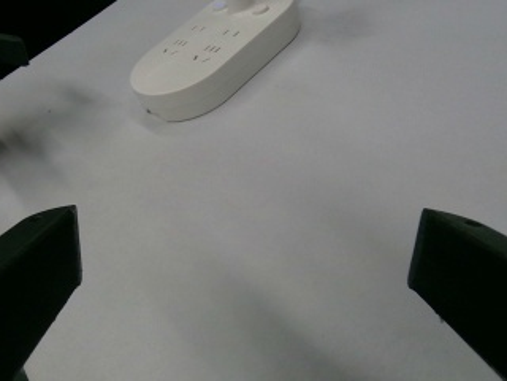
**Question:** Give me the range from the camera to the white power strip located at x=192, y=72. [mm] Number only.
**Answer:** 276

